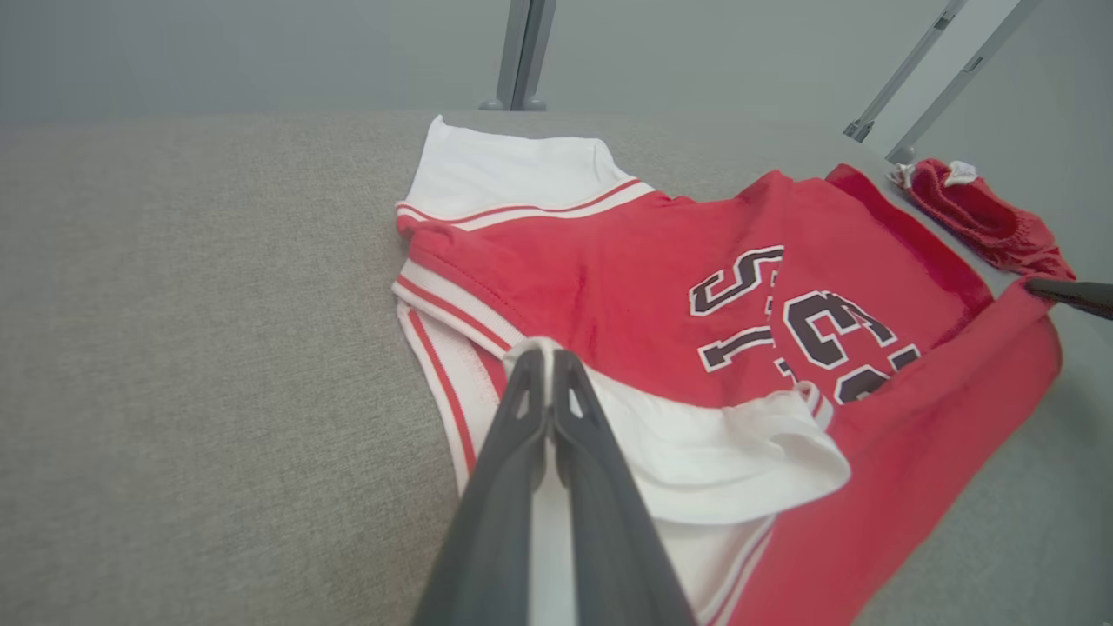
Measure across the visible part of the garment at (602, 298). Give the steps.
Real size ≈ 29.7 cm
Opposite edges: (410, 192), (954, 494)
Size in the image = √((954 - 410)² + (494 - 192)²) = 622 px
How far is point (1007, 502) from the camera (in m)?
0.21
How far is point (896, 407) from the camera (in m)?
0.19
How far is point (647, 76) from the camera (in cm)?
68.2
